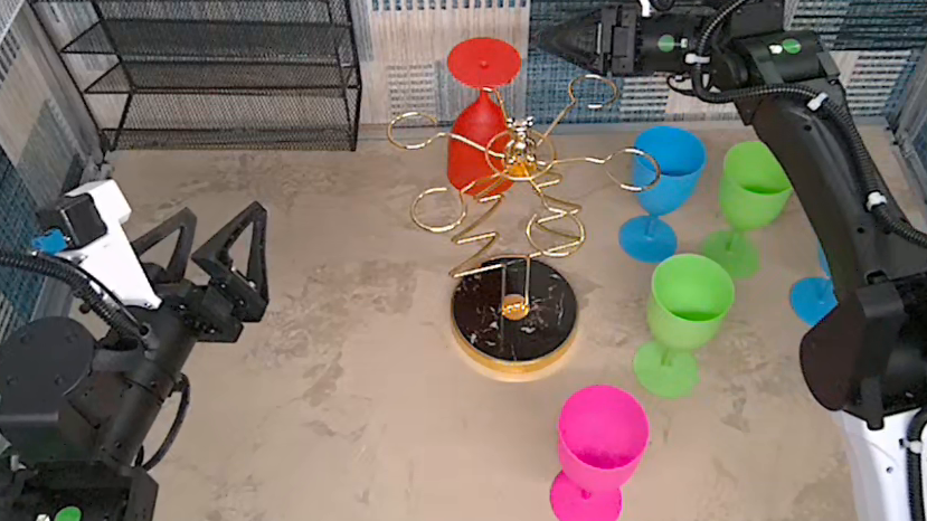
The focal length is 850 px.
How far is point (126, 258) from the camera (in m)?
0.569
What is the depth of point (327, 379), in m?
0.983
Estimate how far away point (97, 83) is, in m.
1.065
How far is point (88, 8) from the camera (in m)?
1.071
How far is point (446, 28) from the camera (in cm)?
114.3
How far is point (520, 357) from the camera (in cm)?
97.9
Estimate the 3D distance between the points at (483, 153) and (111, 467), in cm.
42.3
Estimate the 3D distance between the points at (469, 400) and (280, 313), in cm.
26.0
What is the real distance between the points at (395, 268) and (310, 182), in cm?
19.8
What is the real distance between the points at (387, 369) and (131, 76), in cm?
53.9
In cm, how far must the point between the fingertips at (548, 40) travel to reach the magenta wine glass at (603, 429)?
38.5
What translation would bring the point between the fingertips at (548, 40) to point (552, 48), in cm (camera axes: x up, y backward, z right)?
-1.5, 3.5, 0.1
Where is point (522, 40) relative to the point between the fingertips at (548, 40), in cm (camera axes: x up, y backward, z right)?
0.7, -3.2, -2.4
